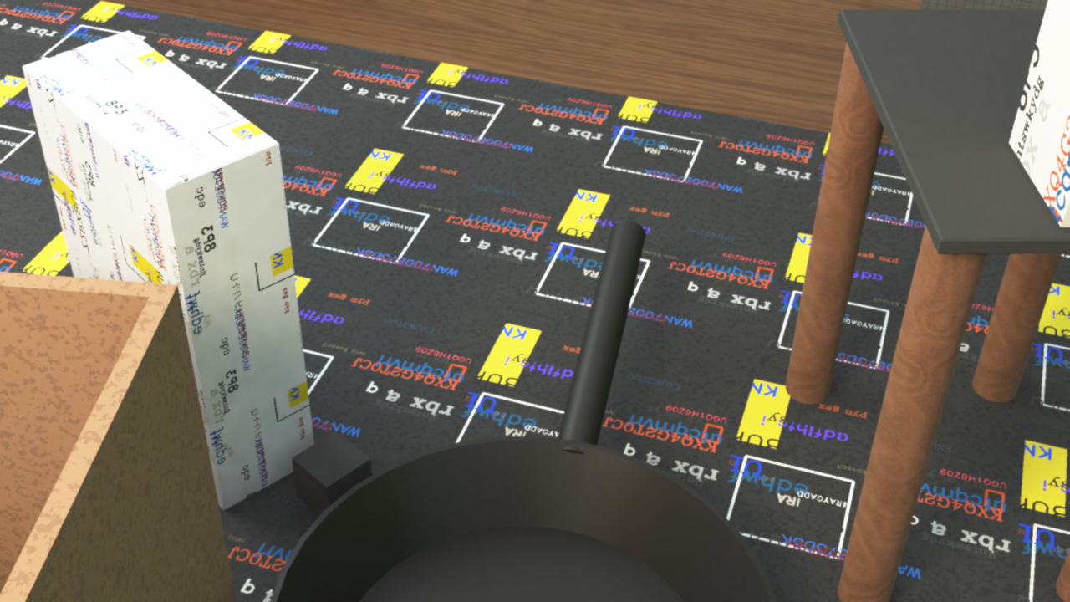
The block seen at (328, 471) has a depth from the camera of 0.734 meters.
Out of the box seen at (189, 227) and the point at (773, 94), closest to the camera is the box seen at (189, 227).
The point at (320, 569) is at a depth of 0.682 meters.
Looking through the camera, the point at (458, 249) is about 0.939 meters away.
The point at (883, 148) has a depth from the camera of 1.048 meters.
The point at (1047, 167) is at a depth of 0.562 meters.
